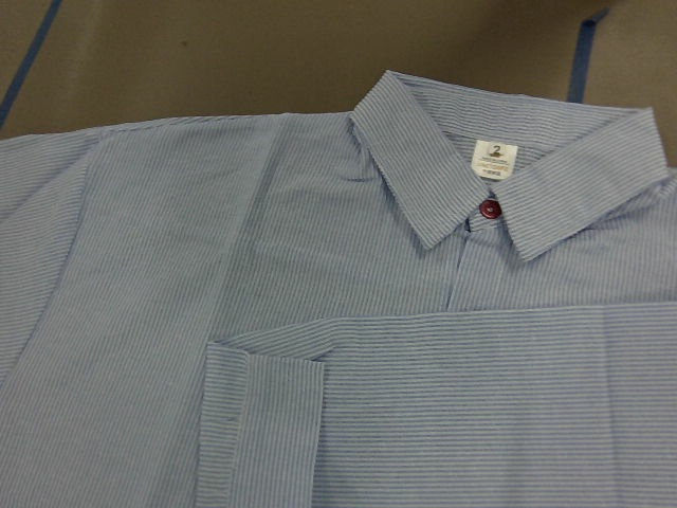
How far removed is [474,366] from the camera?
272 millimetres

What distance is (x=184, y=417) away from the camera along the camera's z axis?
0.921ft

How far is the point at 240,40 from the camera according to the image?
1.169ft

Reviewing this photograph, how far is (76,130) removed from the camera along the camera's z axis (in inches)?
13.74

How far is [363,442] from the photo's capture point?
265mm

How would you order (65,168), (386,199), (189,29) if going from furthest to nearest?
(189,29), (65,168), (386,199)

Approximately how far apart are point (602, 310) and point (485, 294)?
0.064 meters

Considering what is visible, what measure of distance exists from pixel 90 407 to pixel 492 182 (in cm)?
27.9

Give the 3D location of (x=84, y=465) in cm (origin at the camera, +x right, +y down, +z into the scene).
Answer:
(-14.6, 12.2, 27.9)

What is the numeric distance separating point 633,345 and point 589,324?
0.95 inches

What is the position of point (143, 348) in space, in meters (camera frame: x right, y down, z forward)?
(-0.119, 0.058, 0.297)

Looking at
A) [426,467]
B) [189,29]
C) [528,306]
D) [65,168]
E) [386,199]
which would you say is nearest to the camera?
[426,467]

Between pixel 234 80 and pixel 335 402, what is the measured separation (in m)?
0.230

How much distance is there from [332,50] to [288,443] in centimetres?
26.0

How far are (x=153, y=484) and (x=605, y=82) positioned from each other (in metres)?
0.368

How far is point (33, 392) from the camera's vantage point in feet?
0.967

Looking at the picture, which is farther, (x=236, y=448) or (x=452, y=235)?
(x=452, y=235)

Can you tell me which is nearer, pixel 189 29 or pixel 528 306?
pixel 528 306

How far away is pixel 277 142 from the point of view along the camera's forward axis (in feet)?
1.070

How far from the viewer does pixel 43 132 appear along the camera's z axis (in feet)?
1.154

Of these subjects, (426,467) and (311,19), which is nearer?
(426,467)

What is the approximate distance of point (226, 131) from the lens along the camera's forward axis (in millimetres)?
334

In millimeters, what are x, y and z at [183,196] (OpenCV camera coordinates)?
(-104, -37, 325)
